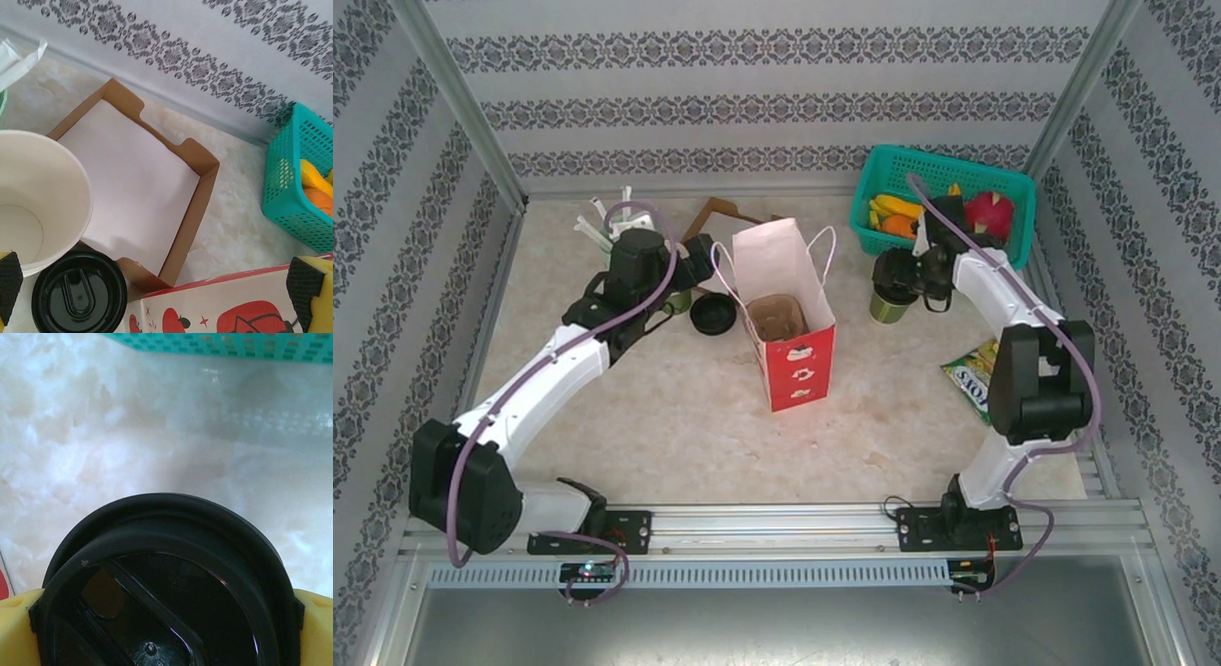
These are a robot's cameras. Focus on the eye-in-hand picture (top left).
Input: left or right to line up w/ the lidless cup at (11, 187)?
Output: Confirmed: left.
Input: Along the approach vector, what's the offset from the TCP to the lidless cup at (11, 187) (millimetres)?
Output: 123 millimetres.
